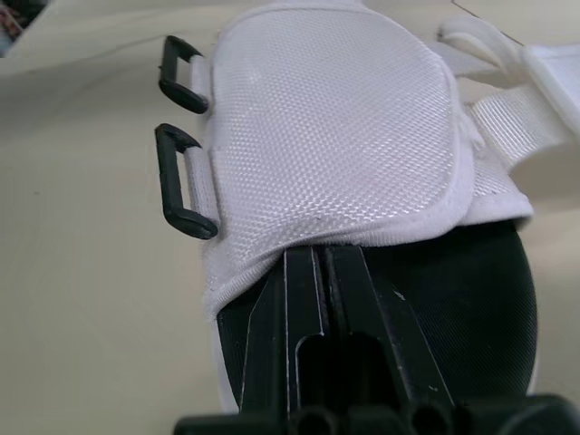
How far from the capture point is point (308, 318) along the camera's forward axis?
0.063m

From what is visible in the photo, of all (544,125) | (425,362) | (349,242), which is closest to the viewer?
(425,362)

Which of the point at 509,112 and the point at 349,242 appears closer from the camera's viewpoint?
the point at 349,242

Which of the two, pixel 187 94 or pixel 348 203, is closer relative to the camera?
pixel 348 203

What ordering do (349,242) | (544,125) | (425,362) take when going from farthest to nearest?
(544,125) → (349,242) → (425,362)

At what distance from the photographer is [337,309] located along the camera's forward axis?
0.066 meters

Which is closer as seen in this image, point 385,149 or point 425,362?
point 425,362

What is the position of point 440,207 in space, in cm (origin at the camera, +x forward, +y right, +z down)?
(8.7, 3.7, -0.3)

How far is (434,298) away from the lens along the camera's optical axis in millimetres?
94

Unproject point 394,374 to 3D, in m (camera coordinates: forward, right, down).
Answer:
(0.056, 0.017, 0.025)

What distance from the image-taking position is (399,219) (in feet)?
0.275

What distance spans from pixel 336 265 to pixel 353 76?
0.214 ft

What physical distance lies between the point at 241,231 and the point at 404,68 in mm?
74

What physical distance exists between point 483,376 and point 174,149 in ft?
0.357

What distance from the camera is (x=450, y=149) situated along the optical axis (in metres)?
0.096

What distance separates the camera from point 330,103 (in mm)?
105

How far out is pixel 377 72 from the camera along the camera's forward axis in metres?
0.112

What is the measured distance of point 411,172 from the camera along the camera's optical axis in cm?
9.2

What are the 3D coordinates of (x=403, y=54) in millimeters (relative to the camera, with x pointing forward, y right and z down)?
(117, 37, -55)

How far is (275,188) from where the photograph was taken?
92mm

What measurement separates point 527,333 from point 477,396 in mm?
24

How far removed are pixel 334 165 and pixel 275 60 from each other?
4.9 cm

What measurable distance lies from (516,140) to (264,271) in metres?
0.100
